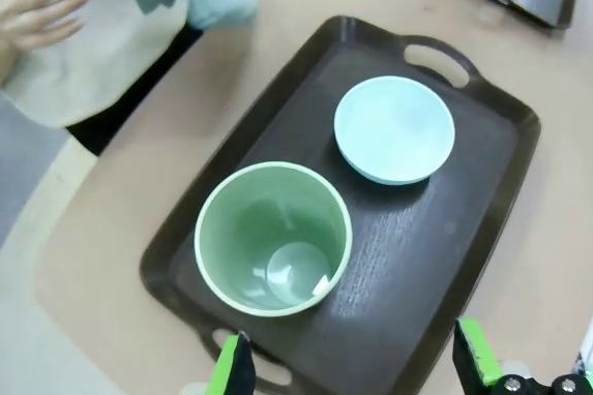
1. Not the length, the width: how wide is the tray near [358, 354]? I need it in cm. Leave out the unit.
28.4
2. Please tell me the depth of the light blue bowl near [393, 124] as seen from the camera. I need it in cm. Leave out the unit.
35.1
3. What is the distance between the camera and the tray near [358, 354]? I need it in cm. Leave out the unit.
33.1
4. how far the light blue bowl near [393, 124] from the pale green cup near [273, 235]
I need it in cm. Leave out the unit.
15.6
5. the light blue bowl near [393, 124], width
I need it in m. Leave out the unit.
0.113
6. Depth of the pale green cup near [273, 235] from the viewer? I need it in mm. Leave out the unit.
321
